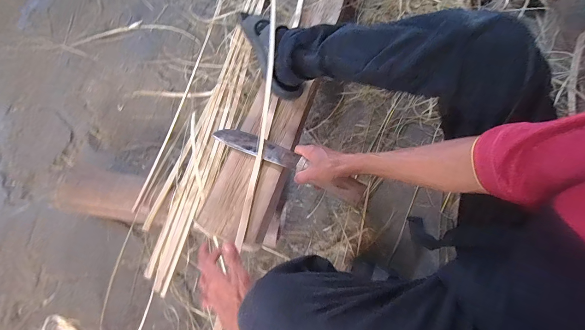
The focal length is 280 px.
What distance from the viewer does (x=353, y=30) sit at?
0.477 m

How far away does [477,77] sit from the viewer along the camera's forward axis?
379 millimetres

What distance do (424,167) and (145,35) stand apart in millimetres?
841

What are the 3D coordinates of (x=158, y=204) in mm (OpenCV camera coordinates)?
(-270, 80, 562)

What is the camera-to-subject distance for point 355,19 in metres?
0.794

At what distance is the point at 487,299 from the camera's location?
1.039ft

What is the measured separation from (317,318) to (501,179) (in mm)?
250

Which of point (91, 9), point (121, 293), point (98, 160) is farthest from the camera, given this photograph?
point (91, 9)

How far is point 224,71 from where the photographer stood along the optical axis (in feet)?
2.247

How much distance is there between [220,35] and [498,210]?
776 mm

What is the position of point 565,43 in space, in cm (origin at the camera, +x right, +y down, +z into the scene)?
(69.8, -31.0, 72.1)

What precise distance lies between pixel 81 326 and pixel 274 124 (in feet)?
1.839

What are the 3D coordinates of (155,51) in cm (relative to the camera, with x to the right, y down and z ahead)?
(-39.4, -32.6, 79.5)

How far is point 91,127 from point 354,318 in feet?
2.547

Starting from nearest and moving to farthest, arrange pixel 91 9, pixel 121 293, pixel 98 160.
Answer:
pixel 121 293
pixel 98 160
pixel 91 9

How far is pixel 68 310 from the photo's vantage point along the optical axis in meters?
0.576

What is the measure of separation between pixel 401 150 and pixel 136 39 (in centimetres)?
80.8

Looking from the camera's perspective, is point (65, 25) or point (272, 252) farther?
point (65, 25)

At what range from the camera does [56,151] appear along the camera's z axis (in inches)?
27.60

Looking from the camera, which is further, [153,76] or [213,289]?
[153,76]

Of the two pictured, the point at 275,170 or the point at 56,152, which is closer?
the point at 275,170

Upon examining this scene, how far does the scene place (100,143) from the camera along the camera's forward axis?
0.712m

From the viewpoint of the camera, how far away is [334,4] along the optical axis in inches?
28.09
